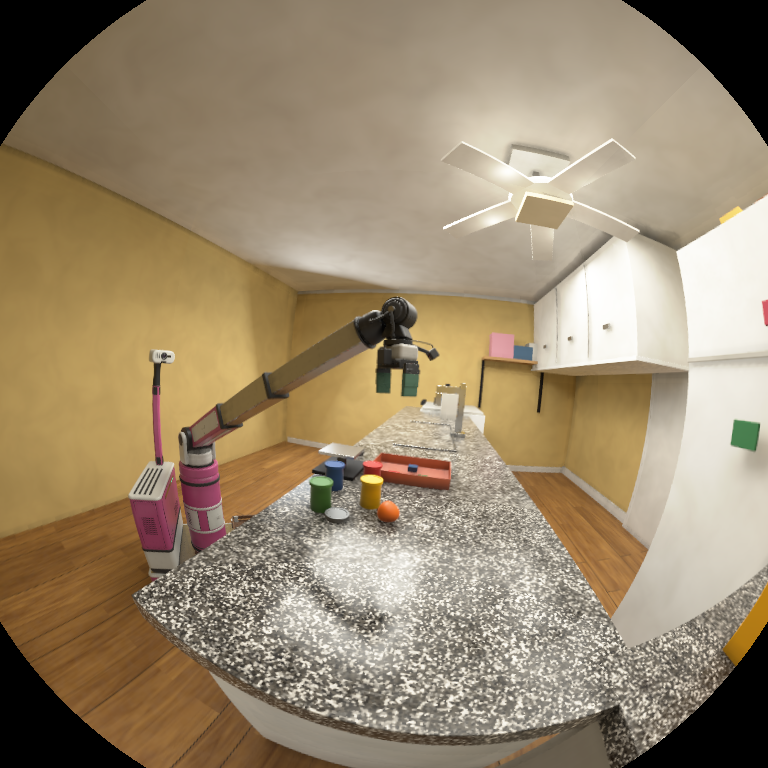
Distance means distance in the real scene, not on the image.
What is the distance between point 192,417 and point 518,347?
4280 mm

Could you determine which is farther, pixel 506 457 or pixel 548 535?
pixel 506 457

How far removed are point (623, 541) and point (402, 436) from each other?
237.5 centimetres

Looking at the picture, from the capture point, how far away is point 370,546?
1.731 feet

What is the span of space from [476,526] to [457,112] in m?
1.77

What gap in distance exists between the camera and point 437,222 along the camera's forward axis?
205.2 centimetres

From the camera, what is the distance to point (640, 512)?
1.53 meters

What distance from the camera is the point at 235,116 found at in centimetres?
80.8

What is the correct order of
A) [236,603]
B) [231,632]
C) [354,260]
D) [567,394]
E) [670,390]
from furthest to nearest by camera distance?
[567,394] > [354,260] > [670,390] > [236,603] > [231,632]

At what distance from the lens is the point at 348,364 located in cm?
430.8

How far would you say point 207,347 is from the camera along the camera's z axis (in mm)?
2665

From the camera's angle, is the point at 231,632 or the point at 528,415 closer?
the point at 231,632

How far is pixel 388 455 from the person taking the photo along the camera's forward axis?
114.2 centimetres

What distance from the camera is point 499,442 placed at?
3843mm

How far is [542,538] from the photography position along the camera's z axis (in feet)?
1.76

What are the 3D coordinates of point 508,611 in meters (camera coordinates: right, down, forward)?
(0.211, 0.386, 0.313)

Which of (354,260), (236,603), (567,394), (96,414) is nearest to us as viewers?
(236,603)

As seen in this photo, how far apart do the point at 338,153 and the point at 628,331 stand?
91.10 inches

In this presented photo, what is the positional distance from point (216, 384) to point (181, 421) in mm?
677

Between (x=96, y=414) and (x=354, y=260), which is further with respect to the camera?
(x=354, y=260)

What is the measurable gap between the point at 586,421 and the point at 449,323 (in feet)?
8.34

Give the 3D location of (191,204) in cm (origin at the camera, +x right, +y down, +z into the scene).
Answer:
(-168.5, -157.1, 158.9)

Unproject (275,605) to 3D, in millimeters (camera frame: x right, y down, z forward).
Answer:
(-173, 354, 309)
